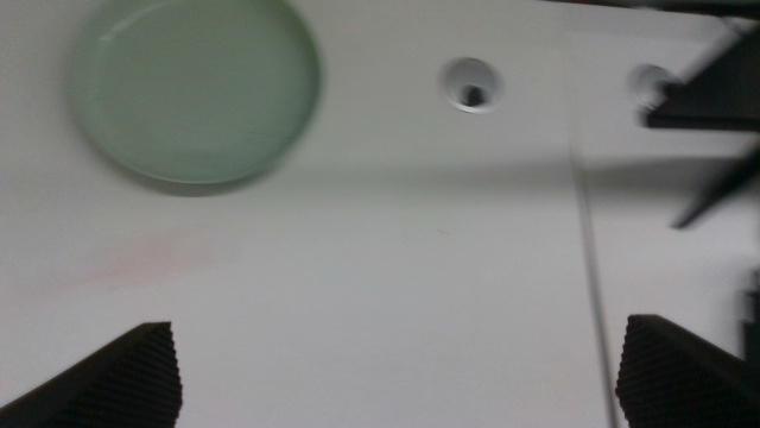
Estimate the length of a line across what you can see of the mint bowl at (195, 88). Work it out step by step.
Real size ≈ 19.0 cm
Edges: (68, 93), (318, 93)
Size in pixels = 318 − 68 = 250 px
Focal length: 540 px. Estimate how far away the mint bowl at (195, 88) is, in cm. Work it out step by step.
Distance from the camera = focal length × real size ÷ size in pixels = 540 × 19.0 ÷ 250 = 41.0 cm
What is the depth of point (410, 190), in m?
0.440
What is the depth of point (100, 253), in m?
0.378
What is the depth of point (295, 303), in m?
0.392
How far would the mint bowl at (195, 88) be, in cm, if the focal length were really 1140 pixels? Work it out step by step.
Distance from the camera = focal length × real size ÷ size in pixels = 1140 × 19.0 ÷ 250 = 86.6 cm
